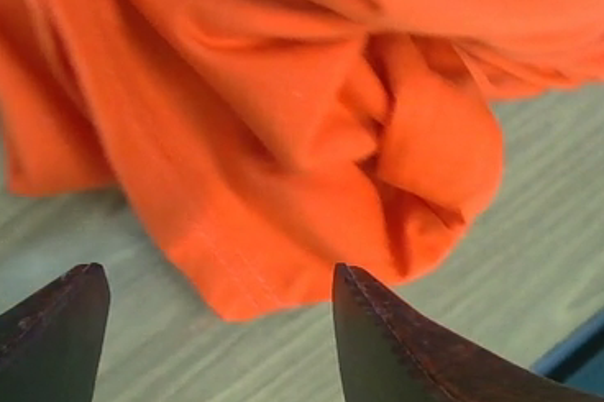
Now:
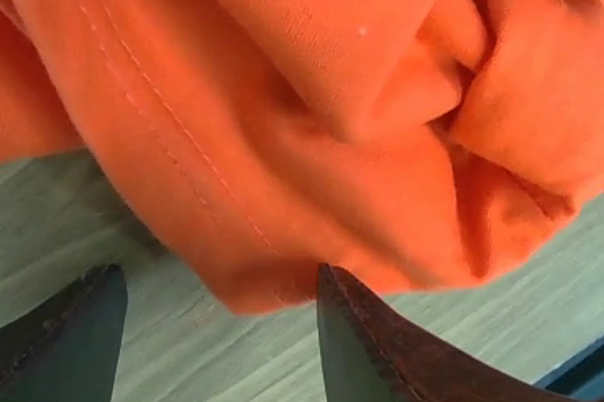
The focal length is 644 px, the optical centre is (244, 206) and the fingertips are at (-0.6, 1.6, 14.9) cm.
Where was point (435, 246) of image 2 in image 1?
[369, 254]
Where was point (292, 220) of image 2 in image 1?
[262, 240]
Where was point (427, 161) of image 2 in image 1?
[358, 191]
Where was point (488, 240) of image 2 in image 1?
[409, 249]
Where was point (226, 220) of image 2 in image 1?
[212, 239]
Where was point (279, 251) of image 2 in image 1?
[254, 266]
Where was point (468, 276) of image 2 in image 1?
[395, 276]
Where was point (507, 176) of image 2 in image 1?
[417, 200]
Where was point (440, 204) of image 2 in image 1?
[371, 222]
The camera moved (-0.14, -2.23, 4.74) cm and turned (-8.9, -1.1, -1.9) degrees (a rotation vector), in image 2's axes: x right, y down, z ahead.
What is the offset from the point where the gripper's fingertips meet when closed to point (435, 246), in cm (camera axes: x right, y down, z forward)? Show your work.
Same point in image 1: (369, 254)
Lens distortion: small
Corrected for the turn = (369, 254) rotated by (8.9, 1.1, 1.9) degrees = (382, 158)
Shift in y = 158 - 246 = -88 px
Pixels from centre = 158 - 206 = -48 px
Depth = (focal length · move down - pixels from centre · move ahead) / shift = (644 · (-2.23) - (-48) · 4.74) / (-88) = (-1436.12 - (-227.52)) / (-88) = -1208.6 / (-88) = 13.7 cm
Right of the camera = (x - centre x) · depth / focal length = (435 - 244) · 13.7 / 644 = 4.1 cm
Down from the camera = (y - centre y) · depth / focal length = (246 - 206) · 13.7 / 644 = 0.9 cm
Offset = (right, down, depth) - fingertips = (4.1, 0.9, 13.7) - (-0.6, 1.6, 14.9) = (4.7, -0.7, -1.2) cm
Would closing now pinch that exact spot? maybe
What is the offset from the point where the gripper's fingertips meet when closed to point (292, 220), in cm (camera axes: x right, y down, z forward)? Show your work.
Same point in image 1: (262, 240)
Lens distortion: small
Corrected for the turn = (262, 240) rotated by (8.9, 1.1, 1.9) degrees = (275, 140)
Shift in y = 140 - 220 = -80 px
Pixels from centre = 140 - 206 = -66 px
Depth = (focal length · move down - pixels from centre · move ahead) / shift = (644 · (-2.23) - (-66) · 4.74) / (-80) = (-1436.12 - (-312.84)) / (-80) = -1123.28 / (-80) = 14.0 cm
Right of the camera = (x - centre x) · depth / focal length = (292 - 244) · 14.0 / 644 = 1.0 cm
Down from the camera = (y - centre y) · depth / focal length = (220 - 206) · 14.0 / 644 = 0.3 cm
Offset = (right, down, depth) - fingertips = (1.0, 0.3, 14.0) - (-0.6, 1.6, 14.9) = (1.6, -1.3, -0.9) cm
Would closing now pinch that exact spot? maybe
